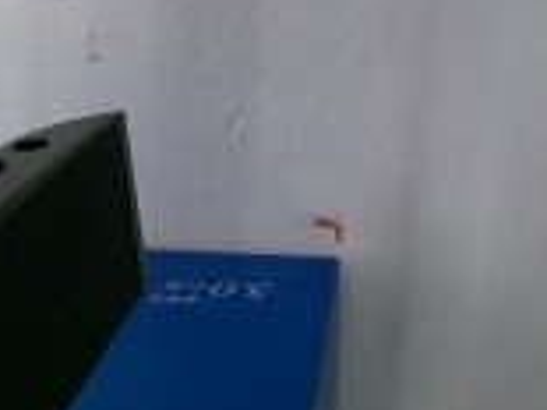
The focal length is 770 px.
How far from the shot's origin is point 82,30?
0.251 meters

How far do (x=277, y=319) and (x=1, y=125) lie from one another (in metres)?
0.112

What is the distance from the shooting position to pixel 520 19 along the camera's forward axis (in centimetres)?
22.8

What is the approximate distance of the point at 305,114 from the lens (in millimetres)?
249

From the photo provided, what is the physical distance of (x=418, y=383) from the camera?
0.273 m

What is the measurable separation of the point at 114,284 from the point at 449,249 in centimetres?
17.3

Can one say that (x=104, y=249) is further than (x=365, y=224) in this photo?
No

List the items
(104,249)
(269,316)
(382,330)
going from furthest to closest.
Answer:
(382,330), (269,316), (104,249)

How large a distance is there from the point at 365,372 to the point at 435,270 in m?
0.045

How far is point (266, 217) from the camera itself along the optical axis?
0.262 meters

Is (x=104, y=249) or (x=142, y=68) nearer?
(x=104, y=249)

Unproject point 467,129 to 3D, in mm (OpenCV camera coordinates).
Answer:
(63, -24, 242)

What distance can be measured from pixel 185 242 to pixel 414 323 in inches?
3.24

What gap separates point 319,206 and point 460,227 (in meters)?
0.048

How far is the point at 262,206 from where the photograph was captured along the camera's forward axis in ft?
0.856

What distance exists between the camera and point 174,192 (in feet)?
0.866

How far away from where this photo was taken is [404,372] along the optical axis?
0.895 ft

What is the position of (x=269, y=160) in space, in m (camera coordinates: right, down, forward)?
(0.000, -0.015, 0.255)

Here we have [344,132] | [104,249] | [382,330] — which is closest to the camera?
[104,249]

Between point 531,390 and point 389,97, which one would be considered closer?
point 389,97

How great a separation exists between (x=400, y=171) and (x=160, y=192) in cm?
7.9

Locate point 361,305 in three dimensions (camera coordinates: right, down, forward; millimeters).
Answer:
(31, 34, 267)

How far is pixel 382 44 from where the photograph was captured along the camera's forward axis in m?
0.237
